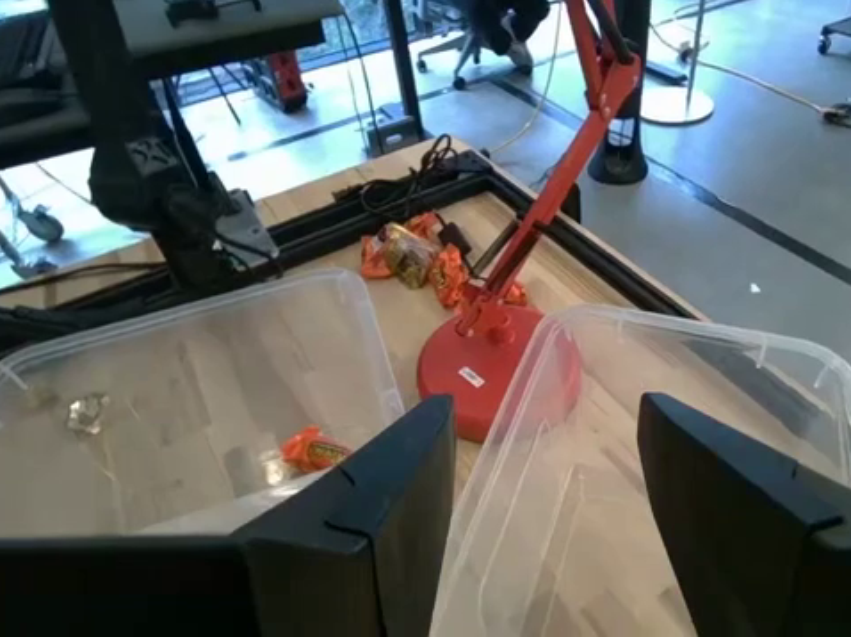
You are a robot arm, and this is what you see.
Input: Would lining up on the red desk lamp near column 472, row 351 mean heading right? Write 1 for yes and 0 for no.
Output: 0
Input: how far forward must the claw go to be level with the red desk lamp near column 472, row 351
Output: About 38.6 cm along the axis.
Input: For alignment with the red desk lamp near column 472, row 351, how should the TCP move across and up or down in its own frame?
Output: Shift 3.7 cm left and 15.8 cm down.
